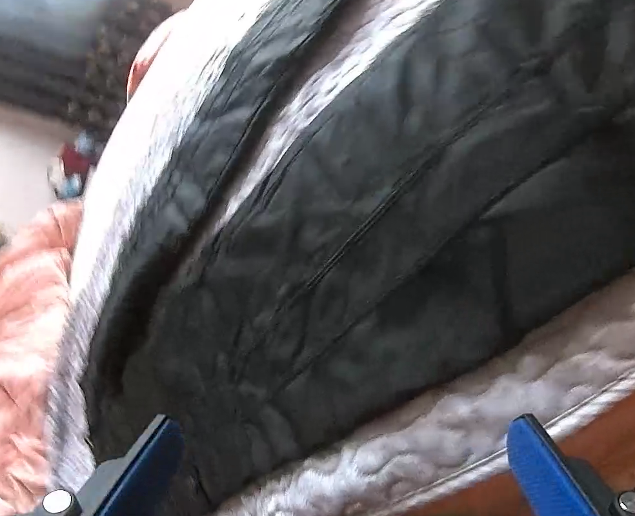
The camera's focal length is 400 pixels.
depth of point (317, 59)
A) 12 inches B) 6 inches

A) 12 inches

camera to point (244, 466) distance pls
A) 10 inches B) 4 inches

A) 10 inches

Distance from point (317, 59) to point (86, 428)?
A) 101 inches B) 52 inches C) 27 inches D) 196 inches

C) 27 inches

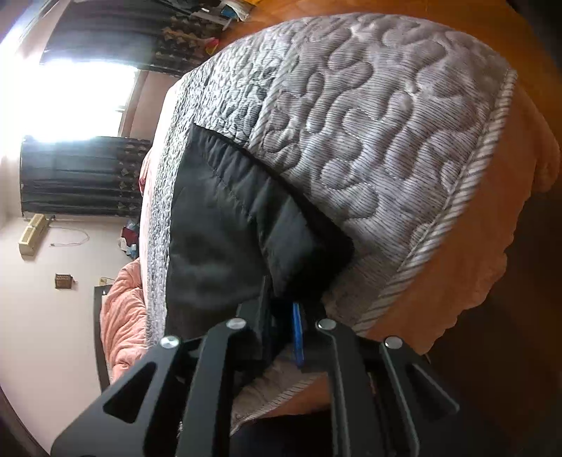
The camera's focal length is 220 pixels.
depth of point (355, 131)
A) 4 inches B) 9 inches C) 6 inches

A) 4 inches

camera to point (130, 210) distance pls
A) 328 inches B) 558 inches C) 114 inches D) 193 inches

C) 114 inches

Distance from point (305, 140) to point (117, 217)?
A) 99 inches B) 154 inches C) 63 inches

B) 154 inches

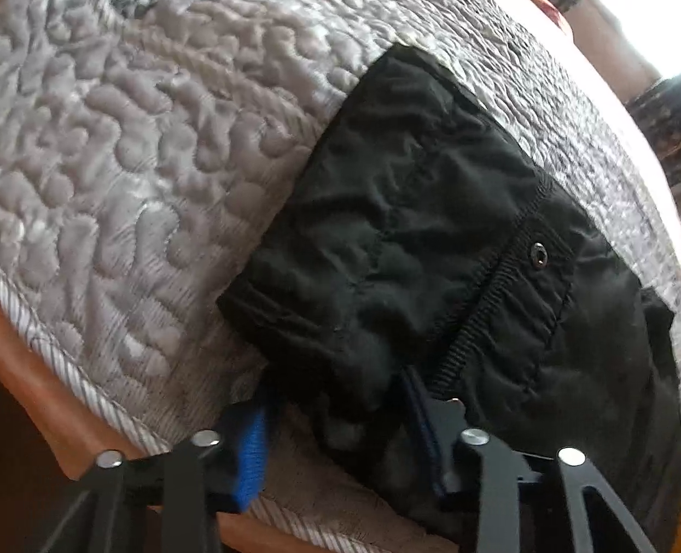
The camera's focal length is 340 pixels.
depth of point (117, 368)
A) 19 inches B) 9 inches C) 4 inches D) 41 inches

C) 4 inches

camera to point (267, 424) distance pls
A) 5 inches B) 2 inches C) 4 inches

C) 4 inches

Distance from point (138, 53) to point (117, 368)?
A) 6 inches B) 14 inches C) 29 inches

A) 6 inches

